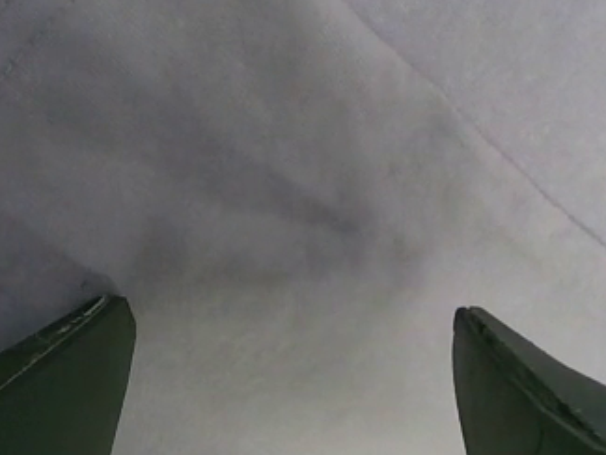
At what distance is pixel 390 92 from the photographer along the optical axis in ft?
0.477

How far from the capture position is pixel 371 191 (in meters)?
0.157

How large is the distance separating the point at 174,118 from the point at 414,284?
2.84 inches

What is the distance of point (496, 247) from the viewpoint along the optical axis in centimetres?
17.6

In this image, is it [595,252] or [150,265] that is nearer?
[150,265]

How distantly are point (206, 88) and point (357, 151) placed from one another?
35 mm

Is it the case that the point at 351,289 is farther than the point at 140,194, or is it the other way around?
the point at 351,289

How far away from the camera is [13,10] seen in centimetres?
11.8

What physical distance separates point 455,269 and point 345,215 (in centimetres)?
3.5

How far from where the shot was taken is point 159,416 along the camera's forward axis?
0.172 m

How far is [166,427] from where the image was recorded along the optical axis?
174 millimetres

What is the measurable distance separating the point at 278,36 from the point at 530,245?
85 mm

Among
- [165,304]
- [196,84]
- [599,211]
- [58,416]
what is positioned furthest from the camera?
[599,211]

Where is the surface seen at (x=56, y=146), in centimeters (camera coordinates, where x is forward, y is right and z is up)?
(13.1, -4.4, 1.4)

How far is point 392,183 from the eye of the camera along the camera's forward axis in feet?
0.516

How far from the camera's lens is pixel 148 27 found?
4.93 inches

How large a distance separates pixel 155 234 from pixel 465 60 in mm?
71

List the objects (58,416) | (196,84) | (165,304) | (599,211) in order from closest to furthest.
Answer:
1. (58,416)
2. (196,84)
3. (165,304)
4. (599,211)

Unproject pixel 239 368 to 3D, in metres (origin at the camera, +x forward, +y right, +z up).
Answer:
(0.171, -0.015, -0.033)

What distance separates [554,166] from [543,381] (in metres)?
0.082

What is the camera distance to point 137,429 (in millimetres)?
172

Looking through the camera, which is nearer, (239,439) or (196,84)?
(196,84)

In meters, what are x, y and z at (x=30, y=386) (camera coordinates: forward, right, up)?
(0.101, -0.038, -0.022)
